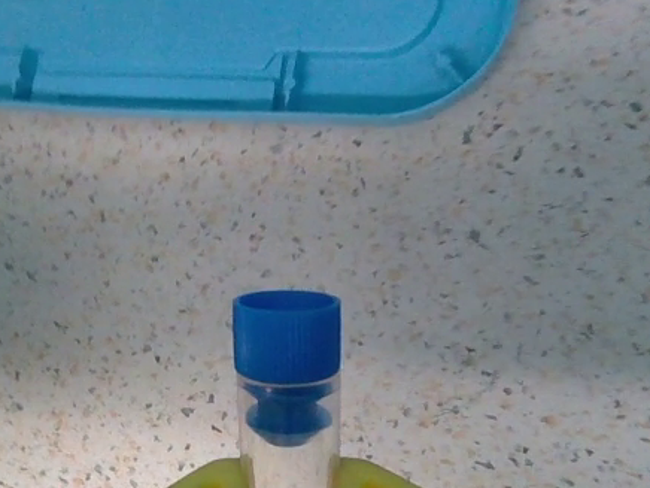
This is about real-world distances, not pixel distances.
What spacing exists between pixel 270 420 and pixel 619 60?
0.161 metres

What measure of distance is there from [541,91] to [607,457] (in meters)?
0.109

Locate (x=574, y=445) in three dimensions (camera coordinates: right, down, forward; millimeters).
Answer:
(71, 57, 167)

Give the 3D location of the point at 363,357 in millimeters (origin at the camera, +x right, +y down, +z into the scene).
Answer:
(12, 36, 184)

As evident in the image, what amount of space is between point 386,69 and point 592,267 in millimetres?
88

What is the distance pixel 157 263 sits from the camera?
204 mm

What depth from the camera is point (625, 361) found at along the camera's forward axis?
0.168 meters

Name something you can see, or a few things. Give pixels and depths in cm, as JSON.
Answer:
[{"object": "tube", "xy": [288, 363], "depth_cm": 7.6}]

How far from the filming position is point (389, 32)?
0.635 feet

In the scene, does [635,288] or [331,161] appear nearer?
[635,288]

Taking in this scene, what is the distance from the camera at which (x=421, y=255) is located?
0.185 meters

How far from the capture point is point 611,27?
184 mm

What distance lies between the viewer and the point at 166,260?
0.204 meters

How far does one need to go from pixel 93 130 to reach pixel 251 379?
0.172 meters

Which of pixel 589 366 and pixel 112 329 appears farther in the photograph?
pixel 112 329

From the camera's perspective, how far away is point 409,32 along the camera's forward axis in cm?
19.2

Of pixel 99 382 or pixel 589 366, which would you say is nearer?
pixel 589 366

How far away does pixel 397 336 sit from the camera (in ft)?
0.599
